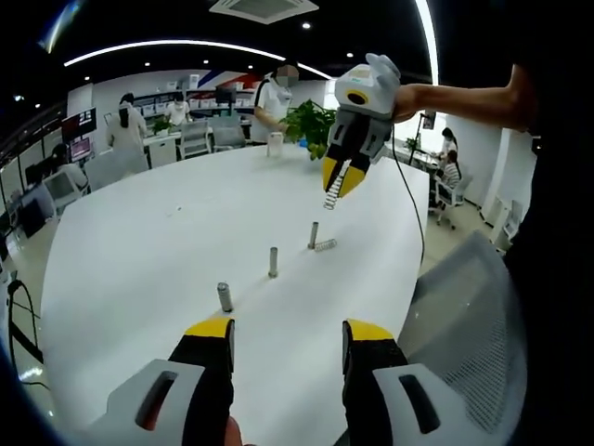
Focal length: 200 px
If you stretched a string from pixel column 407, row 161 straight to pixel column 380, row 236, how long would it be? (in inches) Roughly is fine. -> 122
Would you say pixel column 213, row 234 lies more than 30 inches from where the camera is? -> no
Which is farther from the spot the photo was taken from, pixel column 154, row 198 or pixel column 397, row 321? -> pixel column 154, row 198
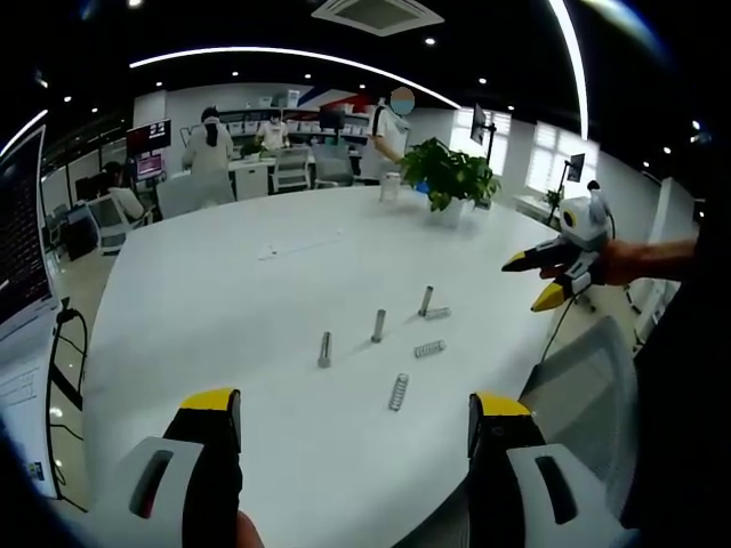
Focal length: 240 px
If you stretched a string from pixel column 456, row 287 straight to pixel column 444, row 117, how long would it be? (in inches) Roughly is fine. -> 256
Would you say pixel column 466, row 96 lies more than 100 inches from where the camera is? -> yes
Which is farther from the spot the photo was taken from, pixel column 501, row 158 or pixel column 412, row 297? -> pixel column 501, row 158
